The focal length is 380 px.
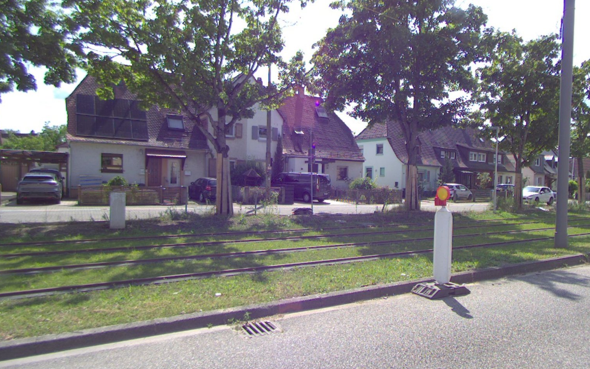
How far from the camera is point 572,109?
28.2 meters

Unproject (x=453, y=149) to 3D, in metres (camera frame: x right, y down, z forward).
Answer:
(18.83, -3.98, 44.79)

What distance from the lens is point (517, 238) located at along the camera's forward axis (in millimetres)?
10782

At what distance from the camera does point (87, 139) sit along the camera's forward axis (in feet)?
79.5

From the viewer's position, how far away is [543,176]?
191ft

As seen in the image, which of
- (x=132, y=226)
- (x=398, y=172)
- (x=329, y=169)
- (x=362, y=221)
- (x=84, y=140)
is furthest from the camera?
(x=398, y=172)

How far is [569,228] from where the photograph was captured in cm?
1393

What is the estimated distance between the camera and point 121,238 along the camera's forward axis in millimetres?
9749

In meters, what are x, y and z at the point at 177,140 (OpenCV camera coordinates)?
(-8.28, -2.98, 27.43)

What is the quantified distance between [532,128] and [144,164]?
84.8ft

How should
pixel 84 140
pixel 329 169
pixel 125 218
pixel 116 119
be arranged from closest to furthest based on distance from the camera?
pixel 125 218, pixel 84 140, pixel 116 119, pixel 329 169

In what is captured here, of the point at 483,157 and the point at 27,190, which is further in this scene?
the point at 483,157

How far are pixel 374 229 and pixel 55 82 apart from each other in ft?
44.4

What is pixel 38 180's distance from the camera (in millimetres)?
18972

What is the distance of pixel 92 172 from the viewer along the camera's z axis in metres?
23.8

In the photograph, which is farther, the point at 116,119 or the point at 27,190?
the point at 116,119

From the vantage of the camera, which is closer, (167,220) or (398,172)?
(167,220)

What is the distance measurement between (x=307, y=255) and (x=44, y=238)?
6687 mm

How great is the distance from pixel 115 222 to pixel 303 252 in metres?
6.21

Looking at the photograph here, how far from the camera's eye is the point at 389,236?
36.5ft

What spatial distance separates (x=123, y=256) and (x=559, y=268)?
845 centimetres

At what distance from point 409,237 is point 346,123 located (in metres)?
27.5

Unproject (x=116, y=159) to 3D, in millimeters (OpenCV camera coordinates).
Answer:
(-13628, -1812, 29758)
